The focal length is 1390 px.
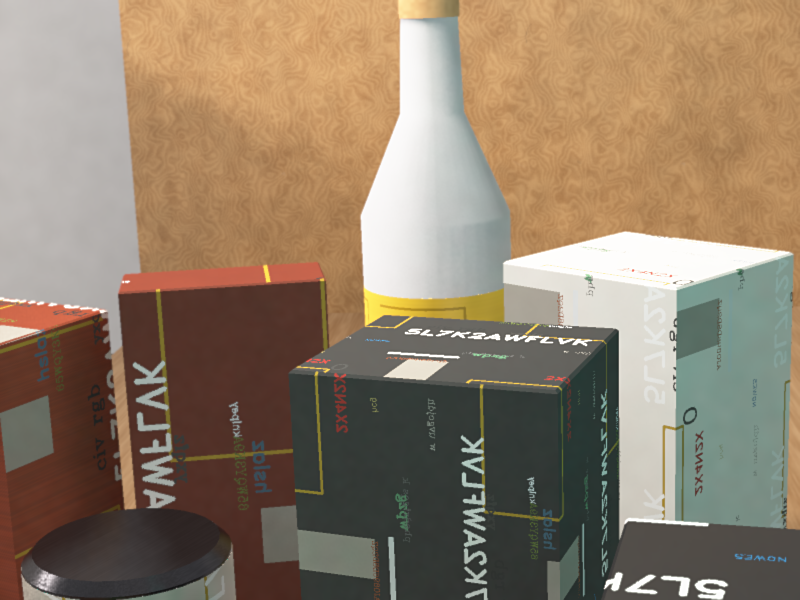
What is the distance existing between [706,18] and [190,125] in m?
0.47

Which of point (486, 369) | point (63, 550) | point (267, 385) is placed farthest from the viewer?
point (267, 385)

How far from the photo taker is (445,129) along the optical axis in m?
0.68

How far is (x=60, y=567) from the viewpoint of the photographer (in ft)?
1.56

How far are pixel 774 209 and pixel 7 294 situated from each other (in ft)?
8.18

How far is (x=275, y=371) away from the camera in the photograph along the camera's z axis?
58.8 centimetres

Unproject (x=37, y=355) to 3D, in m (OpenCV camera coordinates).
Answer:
(-0.150, 0.023, 0.573)

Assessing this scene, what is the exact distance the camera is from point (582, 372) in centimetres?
36.4

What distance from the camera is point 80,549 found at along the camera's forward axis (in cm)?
48.9

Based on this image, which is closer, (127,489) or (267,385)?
(267,385)

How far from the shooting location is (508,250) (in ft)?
2.29

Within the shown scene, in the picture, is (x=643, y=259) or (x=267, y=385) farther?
(x=267, y=385)

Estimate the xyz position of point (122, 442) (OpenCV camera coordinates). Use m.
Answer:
(-0.191, 0.098, 0.954)

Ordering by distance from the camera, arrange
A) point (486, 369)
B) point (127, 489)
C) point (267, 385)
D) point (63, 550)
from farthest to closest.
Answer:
point (127, 489) → point (267, 385) → point (63, 550) → point (486, 369)

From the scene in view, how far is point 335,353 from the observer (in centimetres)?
38.4

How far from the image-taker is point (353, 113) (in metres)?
1.26

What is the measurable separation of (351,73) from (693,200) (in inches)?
12.98

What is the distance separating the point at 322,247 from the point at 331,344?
0.13 m

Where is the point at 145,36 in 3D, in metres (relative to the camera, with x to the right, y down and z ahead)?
(-0.232, -0.240, 1.265)

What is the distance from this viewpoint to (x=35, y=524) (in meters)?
0.58

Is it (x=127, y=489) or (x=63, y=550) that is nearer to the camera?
(x=63, y=550)

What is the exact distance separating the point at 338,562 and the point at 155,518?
6.19 inches

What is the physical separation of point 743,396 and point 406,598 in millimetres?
191
